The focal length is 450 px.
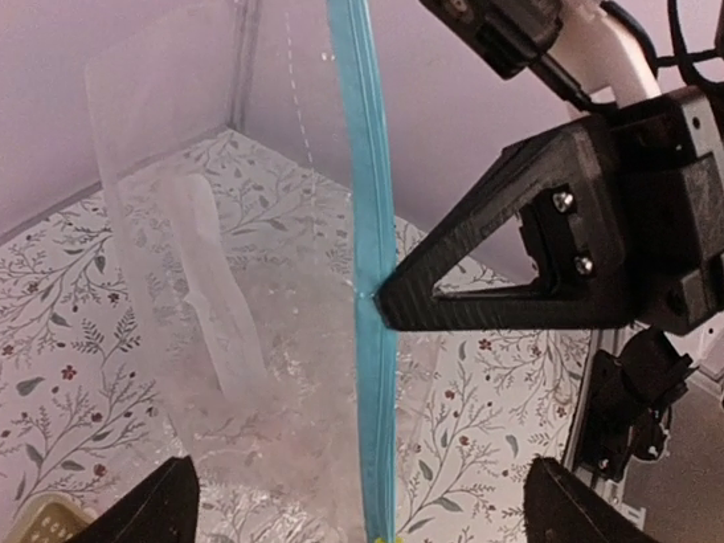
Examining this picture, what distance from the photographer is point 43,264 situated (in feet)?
1.51

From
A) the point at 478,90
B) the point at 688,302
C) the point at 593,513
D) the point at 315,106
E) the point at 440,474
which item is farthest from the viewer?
the point at 315,106

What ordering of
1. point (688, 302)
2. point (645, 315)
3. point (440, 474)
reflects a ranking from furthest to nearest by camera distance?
point (440, 474) > point (645, 315) > point (688, 302)

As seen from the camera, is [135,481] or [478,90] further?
[478,90]

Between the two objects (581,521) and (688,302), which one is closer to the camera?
(581,521)

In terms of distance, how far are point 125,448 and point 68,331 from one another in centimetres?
15.1

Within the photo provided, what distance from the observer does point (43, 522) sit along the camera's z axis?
0.22 meters

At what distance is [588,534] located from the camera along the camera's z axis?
2.56 inches

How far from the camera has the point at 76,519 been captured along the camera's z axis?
0.785 feet

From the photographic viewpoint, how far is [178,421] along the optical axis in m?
0.38

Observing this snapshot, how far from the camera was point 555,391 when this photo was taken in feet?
1.70

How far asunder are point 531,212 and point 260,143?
0.69m

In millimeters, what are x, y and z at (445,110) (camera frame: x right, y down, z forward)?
(124, -237, 632)

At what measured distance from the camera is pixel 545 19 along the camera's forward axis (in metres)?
0.12

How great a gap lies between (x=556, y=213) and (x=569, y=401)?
466 mm

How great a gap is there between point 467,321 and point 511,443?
382mm

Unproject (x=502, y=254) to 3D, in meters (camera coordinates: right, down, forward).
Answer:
(0.216, -0.025, 0.672)

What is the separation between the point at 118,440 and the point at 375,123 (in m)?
0.37

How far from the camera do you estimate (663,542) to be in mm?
380

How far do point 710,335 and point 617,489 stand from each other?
0.675 feet

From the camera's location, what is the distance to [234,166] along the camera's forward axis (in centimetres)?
70.1

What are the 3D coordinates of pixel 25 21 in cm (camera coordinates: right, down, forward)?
(-39.1, -28.5, 36.6)

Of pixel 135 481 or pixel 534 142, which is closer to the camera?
pixel 534 142
